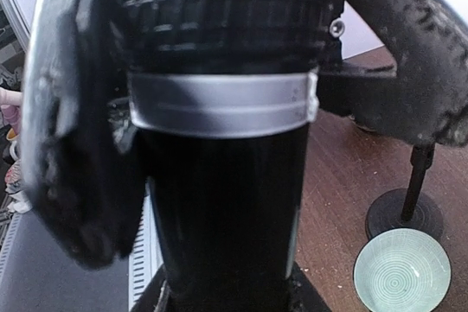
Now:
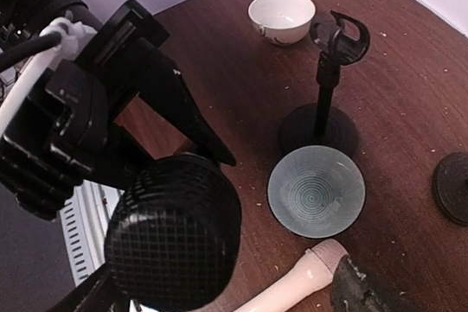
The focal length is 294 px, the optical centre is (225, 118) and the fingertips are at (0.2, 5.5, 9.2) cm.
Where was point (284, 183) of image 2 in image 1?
[369, 266]
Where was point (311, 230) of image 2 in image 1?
out of view
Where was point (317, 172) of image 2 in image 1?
[403, 256]
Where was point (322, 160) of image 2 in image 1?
[408, 244]
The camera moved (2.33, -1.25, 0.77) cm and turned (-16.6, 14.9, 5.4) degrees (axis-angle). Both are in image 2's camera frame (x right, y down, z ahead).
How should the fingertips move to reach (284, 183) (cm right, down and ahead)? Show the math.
Match in image 1: (369, 266)
Lens distortion: too large to triangulate
Estimated depth ~ 33.6 cm
Right of the camera ~ 6.9 cm
Down from the camera ~ 7.7 cm
Offset = (right, down, depth) - fingertips = (6.9, 7.7, 33.6) - (0.2, 5.5, 9.2) = (6.7, 2.2, 24.4) cm
Is that point where the fingertips would close? no
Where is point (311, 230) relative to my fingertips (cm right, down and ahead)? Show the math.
Match in image 1: out of view, so can't triangulate
Estimated depth ~ 30.2 cm
Right of the camera ~ 9.6 cm
Down from the camera ~ 12.5 cm
Offset = (right, down, depth) - fingertips = (9.6, 12.5, 30.2) - (0.2, 5.5, 9.2) = (9.4, 7.0, 21.0) cm
Is that point where the fingertips would close? no
